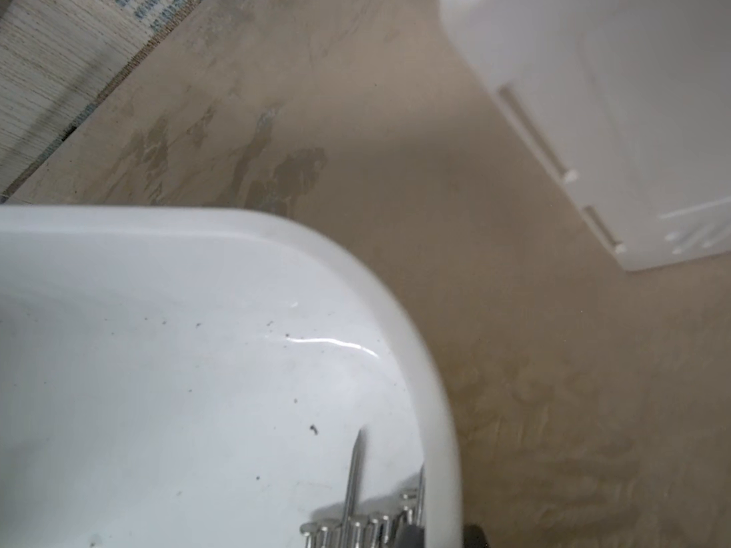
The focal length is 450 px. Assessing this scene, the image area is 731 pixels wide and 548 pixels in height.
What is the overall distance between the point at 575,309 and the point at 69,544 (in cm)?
18.2

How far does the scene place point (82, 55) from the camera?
1.624 feet

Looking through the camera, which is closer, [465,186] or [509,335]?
[509,335]

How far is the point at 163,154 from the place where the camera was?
0.346m

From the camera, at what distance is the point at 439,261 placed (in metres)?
0.155

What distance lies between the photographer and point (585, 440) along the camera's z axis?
0.106m

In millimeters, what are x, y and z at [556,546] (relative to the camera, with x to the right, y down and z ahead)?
(49, 65, 105)

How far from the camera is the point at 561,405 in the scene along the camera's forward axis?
0.113m

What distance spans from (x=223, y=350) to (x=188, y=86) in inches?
9.93

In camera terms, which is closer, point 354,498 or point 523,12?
point 523,12

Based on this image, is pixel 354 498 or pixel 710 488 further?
pixel 354 498

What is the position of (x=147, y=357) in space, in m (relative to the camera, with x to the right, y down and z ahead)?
(-0.070, 0.027, 0.163)

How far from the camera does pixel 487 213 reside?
0.479 feet

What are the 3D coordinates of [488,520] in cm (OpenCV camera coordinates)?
(3.5, 6.4, 11.9)

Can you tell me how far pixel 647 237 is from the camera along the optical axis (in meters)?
0.091

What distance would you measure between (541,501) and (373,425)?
52 mm

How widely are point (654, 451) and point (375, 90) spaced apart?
0.554 ft

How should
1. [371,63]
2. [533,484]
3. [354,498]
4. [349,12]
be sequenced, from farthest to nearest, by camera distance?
[349,12] > [371,63] > [354,498] > [533,484]

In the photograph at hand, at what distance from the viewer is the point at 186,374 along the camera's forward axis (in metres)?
0.160

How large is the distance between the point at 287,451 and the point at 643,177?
125 millimetres

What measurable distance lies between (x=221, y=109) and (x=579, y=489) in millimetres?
283

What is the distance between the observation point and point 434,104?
0.176m

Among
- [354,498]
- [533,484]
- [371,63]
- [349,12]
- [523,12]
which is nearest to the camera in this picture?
[523,12]
